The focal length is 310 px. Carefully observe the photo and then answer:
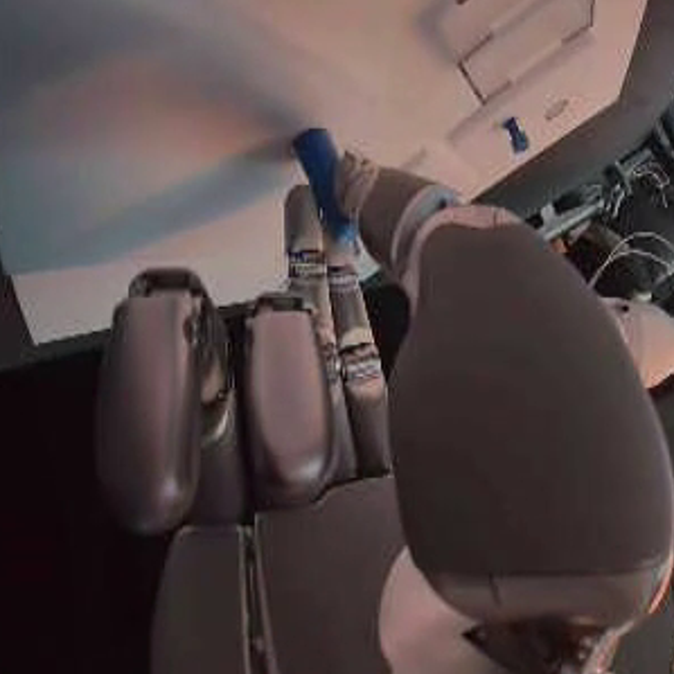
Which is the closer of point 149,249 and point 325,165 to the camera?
point 325,165

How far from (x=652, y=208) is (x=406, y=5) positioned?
1503mm

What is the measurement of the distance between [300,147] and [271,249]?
4.33 inches

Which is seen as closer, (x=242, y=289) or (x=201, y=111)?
(x=201, y=111)

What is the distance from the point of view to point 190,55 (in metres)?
0.076

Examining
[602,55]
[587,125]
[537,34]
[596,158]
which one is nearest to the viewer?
[537,34]

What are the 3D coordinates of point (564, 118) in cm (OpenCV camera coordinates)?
(20.1, -16.0, 19.2)

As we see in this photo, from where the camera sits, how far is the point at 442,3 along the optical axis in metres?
0.082

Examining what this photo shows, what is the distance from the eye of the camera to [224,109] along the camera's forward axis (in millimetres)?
100

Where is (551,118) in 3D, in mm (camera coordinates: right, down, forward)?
(173, -147, 182)

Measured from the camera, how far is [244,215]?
0.166m

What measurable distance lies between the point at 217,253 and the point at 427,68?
0.498ft

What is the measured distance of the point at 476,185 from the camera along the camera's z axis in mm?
272

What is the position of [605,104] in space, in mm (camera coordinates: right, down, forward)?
(267, -191, 189)

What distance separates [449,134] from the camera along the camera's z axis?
0.170 m

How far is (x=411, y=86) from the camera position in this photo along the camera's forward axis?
0.122m

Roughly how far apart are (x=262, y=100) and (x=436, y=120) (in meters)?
0.105

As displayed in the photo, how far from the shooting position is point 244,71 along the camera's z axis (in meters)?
0.089

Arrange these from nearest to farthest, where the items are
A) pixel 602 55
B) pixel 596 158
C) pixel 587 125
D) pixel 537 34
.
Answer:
pixel 537 34 → pixel 602 55 → pixel 587 125 → pixel 596 158

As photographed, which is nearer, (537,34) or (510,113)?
(537,34)

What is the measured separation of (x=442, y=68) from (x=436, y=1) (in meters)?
0.038

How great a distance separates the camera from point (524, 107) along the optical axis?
0.158 metres

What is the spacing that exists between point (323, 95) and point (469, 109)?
0.099 m
